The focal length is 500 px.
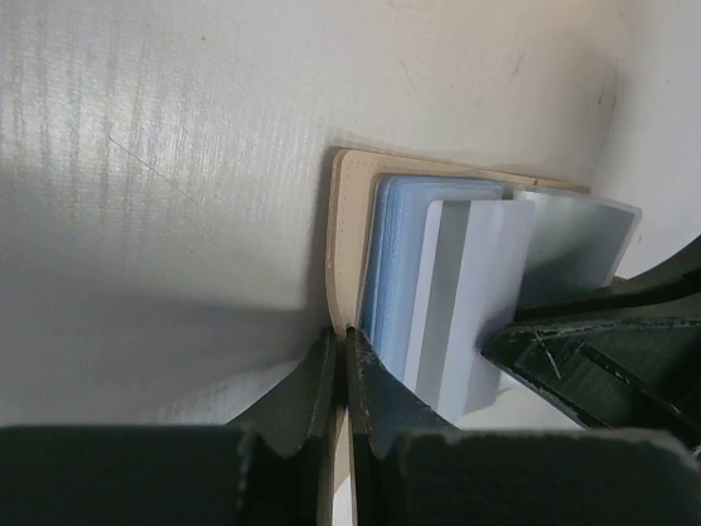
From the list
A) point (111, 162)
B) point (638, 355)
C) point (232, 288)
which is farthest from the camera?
point (638, 355)

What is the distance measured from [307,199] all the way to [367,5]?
5.0 cm

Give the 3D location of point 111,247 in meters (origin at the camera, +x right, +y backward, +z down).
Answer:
(-0.048, -0.098, -0.003)

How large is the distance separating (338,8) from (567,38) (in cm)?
11.9

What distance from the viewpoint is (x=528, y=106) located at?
190mm

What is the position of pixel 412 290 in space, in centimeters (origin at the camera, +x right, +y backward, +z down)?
(1.9, -15.3, 0.9)

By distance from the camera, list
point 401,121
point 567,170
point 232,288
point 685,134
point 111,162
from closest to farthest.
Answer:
point 111,162, point 232,288, point 401,121, point 567,170, point 685,134

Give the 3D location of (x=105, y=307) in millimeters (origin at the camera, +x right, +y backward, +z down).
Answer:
(-50, -100, 9)

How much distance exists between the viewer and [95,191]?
9.3 cm

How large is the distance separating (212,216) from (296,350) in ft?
0.160

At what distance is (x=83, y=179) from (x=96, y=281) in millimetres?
20

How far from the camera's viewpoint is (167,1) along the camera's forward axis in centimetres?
9.3

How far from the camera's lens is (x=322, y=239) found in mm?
136

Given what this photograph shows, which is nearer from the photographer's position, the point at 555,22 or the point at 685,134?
the point at 555,22

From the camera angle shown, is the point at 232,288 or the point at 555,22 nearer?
the point at 232,288

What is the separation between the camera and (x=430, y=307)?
16.1 centimetres

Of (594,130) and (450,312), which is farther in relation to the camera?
(594,130)

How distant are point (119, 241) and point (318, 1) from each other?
70 millimetres

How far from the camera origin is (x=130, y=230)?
100 mm

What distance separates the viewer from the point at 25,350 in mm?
92

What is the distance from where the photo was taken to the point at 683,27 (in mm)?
275

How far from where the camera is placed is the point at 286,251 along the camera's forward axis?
0.423 feet

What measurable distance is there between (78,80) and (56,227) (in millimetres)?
27
